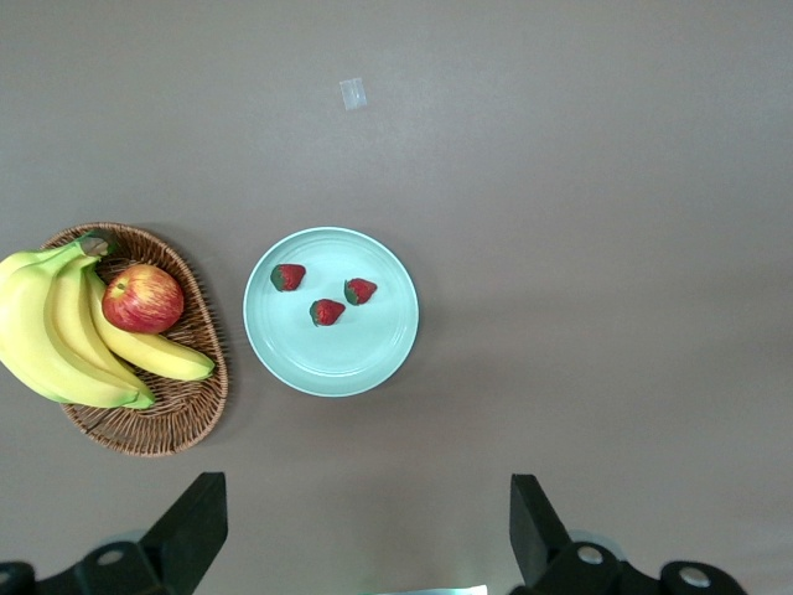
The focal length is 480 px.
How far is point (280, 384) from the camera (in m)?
0.59
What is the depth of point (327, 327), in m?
0.57
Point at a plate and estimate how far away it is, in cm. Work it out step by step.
Location: (345, 358)
Edges: (243, 311), (418, 311)
Size in the image = 418 − 243 = 175 px
True size ≈ 19.9 cm
Distance = focal length × true size ÷ size in the image = 480 × 19.9 ÷ 175 = 54.6 cm
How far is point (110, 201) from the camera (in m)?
0.54
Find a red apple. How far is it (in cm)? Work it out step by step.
Location: (144, 298)
Edges: (142, 264), (142, 332)
Size in the image = 332 − 264 = 68 px
True size ≈ 7.2 cm
Distance = focal length × true size ÷ size in the image = 480 × 7.2 ÷ 68 = 50.8 cm
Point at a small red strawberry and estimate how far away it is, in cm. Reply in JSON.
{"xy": [359, 290], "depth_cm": 54.6}
